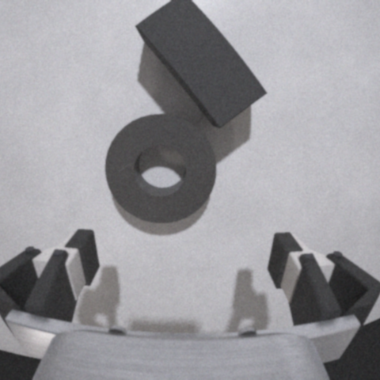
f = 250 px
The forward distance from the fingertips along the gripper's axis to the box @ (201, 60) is 1.1 in.
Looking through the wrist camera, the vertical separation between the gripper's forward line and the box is 3.7 in up.
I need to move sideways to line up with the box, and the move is 0.4 in to the right.
